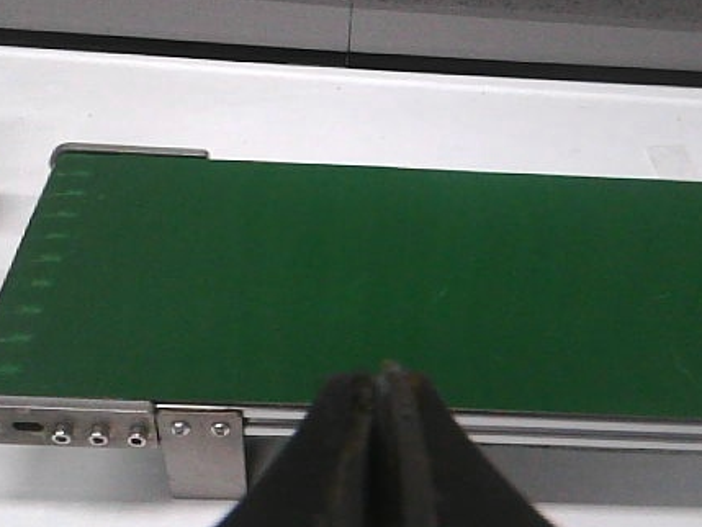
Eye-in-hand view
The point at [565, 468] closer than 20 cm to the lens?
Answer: No
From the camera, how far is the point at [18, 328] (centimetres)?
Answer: Depth: 33.9 cm.
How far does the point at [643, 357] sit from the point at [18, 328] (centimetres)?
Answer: Estimated: 26.4 cm.
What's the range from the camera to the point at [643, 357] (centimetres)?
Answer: Roughly 34.4 cm.
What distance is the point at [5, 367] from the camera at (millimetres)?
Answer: It's roughly 326 mm from the lens.
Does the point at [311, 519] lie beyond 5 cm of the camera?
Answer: Yes
